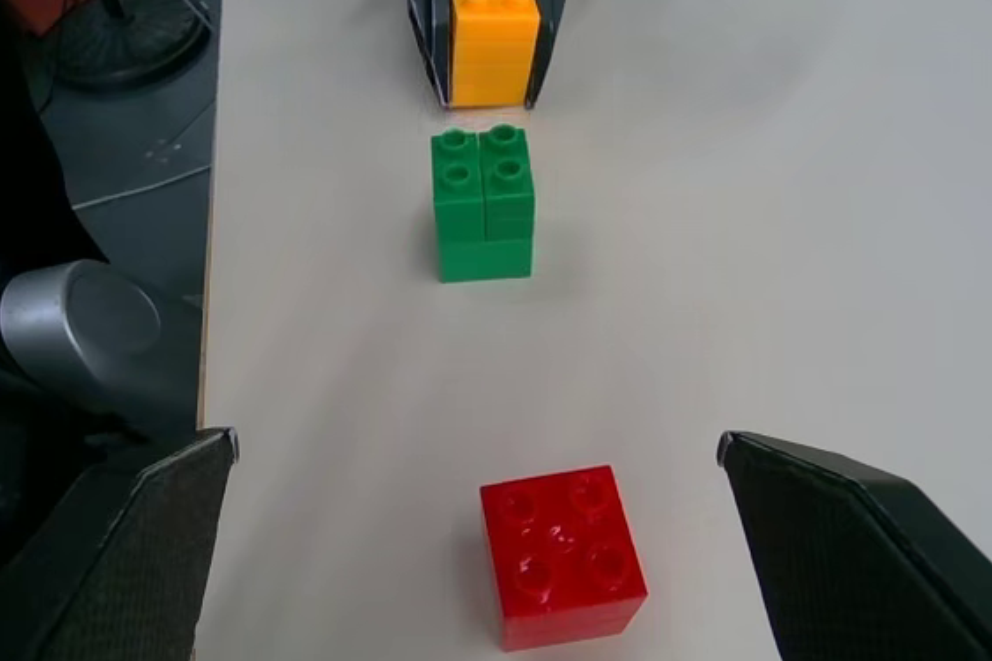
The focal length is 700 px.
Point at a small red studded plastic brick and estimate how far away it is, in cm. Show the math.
Position in the image: (570, 575)
Endpoints: (494, 568), (633, 546)
Size in the image = sqrt((633 - 494)^2 + (568 - 546)^2) = 141 px
Physical size ≈ 3.0 cm
Distance from the camera = focal length * physical size / size in the image = 700 * 3.0 / 141 = 14.9 cm
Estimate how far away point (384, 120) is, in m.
0.28
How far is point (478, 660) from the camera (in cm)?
16.9
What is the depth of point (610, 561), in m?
0.15
